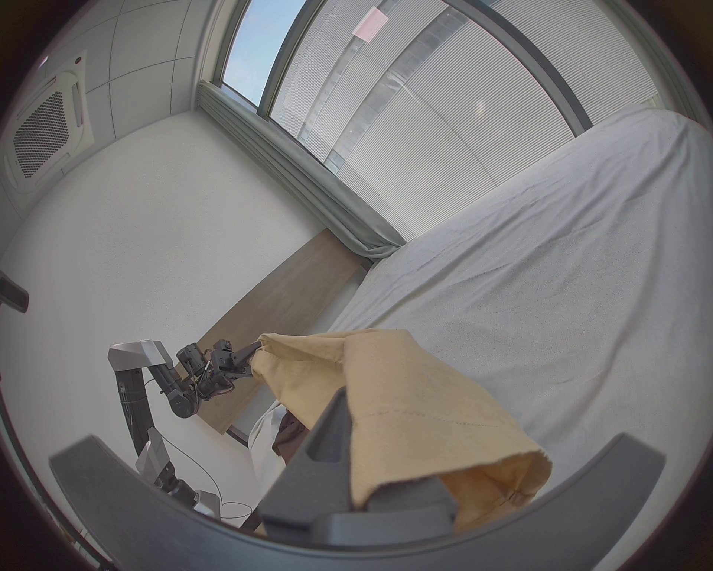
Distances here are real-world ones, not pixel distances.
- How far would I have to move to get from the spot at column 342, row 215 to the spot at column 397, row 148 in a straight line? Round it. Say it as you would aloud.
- fifty-eight centimetres
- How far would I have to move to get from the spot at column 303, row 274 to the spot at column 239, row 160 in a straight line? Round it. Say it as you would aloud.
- one hundred seventeen centimetres
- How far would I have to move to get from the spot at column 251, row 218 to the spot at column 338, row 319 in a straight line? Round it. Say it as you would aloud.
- ninety-two centimetres
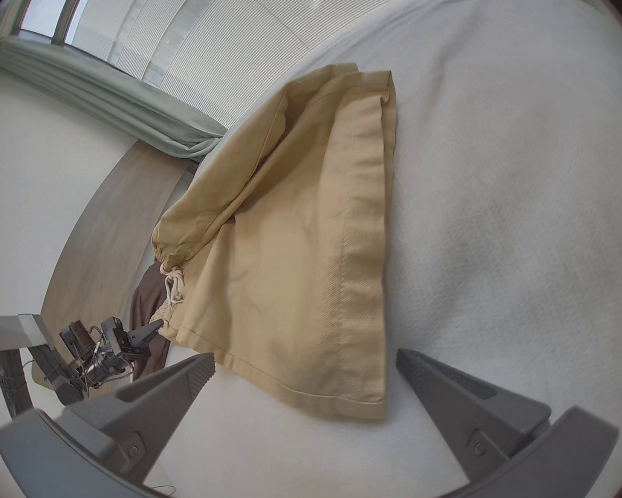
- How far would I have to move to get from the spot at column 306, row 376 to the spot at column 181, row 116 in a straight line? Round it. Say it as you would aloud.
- one hundred thirty-nine centimetres
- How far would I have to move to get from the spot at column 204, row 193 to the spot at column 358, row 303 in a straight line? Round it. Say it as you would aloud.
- twenty-one centimetres
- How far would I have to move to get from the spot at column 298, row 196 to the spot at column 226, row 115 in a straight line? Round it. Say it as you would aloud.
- one hundred thirty-two centimetres
